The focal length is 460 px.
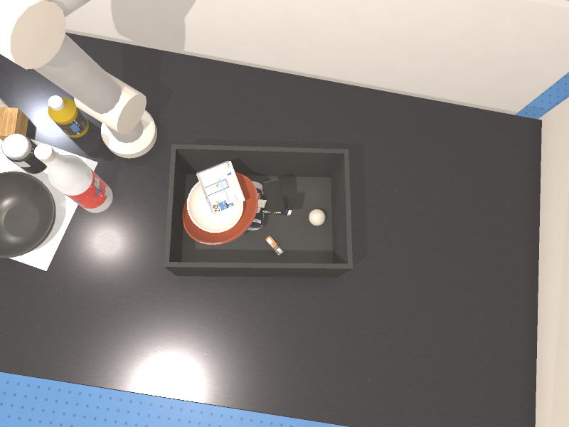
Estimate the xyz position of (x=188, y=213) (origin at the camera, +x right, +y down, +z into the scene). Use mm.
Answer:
(-216, -1, 1043)

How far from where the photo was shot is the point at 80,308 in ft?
3.453

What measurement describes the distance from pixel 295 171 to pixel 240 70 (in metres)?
0.325

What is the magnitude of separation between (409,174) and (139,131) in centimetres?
67.8

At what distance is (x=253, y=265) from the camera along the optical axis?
935mm

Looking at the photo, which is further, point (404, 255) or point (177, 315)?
point (404, 255)

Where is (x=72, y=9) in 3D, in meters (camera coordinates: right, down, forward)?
(-0.303, -0.292, 0.665)

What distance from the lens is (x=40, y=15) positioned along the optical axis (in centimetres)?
61.0

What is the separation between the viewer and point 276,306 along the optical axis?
1.087 meters

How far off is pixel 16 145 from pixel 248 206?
528 millimetres

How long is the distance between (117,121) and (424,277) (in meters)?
0.786

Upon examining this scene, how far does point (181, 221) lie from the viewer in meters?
1.084

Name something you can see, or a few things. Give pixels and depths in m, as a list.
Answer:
- jar (22, 153): 1.018 m
- bottle (75, 179): 0.916 m
- block (12, 122): 1.088 m

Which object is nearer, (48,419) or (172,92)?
(172,92)

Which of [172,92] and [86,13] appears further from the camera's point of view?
[86,13]

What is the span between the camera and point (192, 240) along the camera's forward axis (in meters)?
1.105

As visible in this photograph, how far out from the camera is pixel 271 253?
1.112 metres

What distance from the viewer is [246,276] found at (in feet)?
3.588
